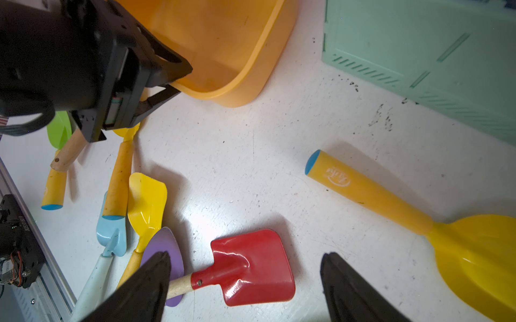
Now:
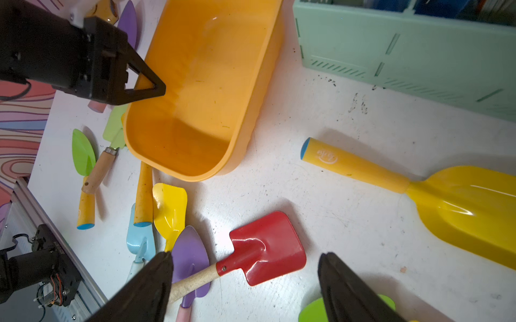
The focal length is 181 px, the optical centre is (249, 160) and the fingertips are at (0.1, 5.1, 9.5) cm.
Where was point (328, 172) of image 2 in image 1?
[333, 192]
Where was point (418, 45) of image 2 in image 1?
[489, 54]
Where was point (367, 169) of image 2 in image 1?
[384, 201]
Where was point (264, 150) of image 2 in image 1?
[263, 153]
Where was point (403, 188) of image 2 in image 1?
[424, 230]
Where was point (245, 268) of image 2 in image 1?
[224, 284]
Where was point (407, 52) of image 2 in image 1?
[467, 62]
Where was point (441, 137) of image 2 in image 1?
[477, 174]
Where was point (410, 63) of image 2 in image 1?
[465, 78]
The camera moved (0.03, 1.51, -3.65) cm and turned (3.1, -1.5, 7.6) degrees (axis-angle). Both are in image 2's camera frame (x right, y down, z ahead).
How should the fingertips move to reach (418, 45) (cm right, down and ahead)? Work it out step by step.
Same point in image 1: (489, 54)
Lens distortion: small
With the camera's turn undone = (489, 54) rotated by (-3.1, 1.5, -7.6) degrees = (478, 33)
Disparity in x = 478 - 418 = 60 px
Pixels from centre = 478 - 249 = 229 px
Depth = (focal length * move right - pixels from centre * move ahead) / disparity = (181 * 0.03 - 229 * (-3.65)) / 60 = (5.43 - (-835.85)) / 60 = 841.28 / 60 = 14.0 cm
Right of the camera ~ 13.1 cm
Down from the camera ~ -8.3 cm
Offset = (right, down, depth) - fingertips = (13.1, -8.3, 14.0) - (0.1, 5.1, 9.5) = (13.0, -13.4, 4.5) cm
Between the fingers? no
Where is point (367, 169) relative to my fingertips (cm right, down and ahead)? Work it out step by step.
Same point in image 1: (384, 201)
Lens distortion: small
With the camera's turn undone = (384, 201) rotated by (-3.1, 1.5, -7.6) degrees = (398, 193)
Disparity in x = 398 - 367 = 31 px
Pixels from centre = 398 - 249 = 149 px
Depth = (focal length * move right - pixels from centre * move ahead) / disparity = (181 * 0.03 - 149 * (-3.65)) / 31 = (5.43 - (-543.85)) / 31 = 549.28 / 31 = 17.7 cm
Right of the camera = (x - centre x) * depth / focal length = (367 - 249) * 17.7 / 181 = 11.5 cm
Down from the camera = (y - centre y) * depth / focal length = (169 - 160) * 17.7 / 181 = 0.9 cm
Offset = (right, down, depth) - fingertips = (11.5, 0.9, 17.7) - (0.1, 5.1, 9.5) = (11.4, -4.2, 8.2) cm
Between the fingers? no
